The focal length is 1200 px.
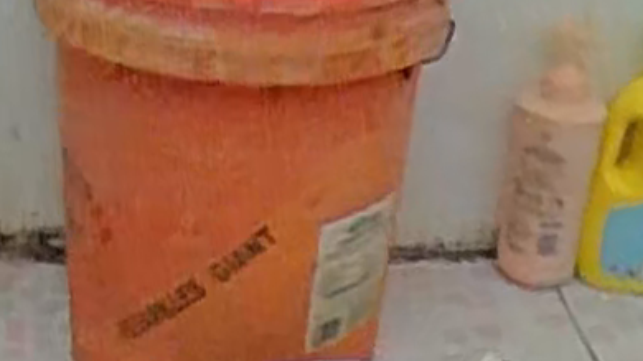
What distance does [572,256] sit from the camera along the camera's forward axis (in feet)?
3.941

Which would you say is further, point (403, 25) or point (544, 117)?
point (544, 117)

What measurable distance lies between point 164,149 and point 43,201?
0.965 feet

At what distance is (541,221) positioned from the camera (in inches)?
46.26

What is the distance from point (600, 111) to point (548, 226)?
0.408 feet

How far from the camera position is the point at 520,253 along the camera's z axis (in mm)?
1189

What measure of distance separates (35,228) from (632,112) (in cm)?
57.2

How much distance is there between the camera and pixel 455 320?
46.28 inches

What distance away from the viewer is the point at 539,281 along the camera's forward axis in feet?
3.955

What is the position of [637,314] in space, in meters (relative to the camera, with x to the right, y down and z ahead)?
(0.323, 0.137, 1.225)

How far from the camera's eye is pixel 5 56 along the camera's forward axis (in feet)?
2.932

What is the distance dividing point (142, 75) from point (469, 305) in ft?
1.741

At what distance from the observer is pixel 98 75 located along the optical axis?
2.572 feet

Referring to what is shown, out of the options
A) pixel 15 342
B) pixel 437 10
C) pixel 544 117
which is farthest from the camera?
pixel 544 117

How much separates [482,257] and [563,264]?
0.082 metres

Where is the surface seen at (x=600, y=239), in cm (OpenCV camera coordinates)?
(28.0, 5.9, 119.7)

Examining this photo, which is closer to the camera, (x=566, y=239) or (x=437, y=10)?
(x=437, y=10)

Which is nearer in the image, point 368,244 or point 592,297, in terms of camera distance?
point 368,244

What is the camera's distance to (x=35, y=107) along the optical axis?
0.951m

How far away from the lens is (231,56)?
740 millimetres

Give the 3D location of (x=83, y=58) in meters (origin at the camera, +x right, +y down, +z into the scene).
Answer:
(-0.157, -0.080, 0.787)

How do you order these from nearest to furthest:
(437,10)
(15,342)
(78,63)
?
1. (78,63)
2. (437,10)
3. (15,342)

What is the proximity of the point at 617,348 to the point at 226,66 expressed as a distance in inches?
25.24
